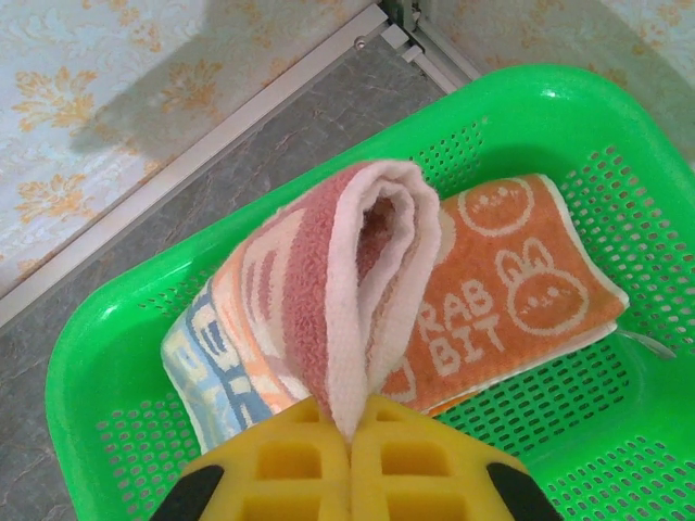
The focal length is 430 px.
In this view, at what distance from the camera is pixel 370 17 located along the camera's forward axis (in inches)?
15.36

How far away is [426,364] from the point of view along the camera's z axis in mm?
275

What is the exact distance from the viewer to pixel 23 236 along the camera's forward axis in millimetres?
346

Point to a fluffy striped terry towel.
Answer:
(364, 261)

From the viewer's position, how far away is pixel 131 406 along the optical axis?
272 mm

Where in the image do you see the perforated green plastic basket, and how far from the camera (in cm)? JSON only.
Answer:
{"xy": [609, 141], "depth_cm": 23.8}

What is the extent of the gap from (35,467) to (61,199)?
0.706 ft

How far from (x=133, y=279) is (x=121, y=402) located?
0.272ft

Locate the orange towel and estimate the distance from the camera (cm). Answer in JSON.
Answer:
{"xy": [510, 299], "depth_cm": 27.9}

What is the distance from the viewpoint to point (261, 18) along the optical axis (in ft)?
1.078

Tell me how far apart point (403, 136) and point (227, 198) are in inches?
6.97

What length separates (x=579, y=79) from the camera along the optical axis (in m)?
0.233

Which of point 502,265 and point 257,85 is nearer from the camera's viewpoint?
point 502,265

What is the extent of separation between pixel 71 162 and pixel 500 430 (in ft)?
1.221

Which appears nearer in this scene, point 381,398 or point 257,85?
point 381,398

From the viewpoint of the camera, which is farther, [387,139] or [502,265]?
[502,265]

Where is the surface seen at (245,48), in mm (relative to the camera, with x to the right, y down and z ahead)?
(-86, -169, 342)

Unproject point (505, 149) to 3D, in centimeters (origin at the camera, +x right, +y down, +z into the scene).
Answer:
(10.3, -7.2, 28.4)

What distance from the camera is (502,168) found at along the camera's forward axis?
0.980 feet

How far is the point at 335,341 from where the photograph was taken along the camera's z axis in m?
0.081
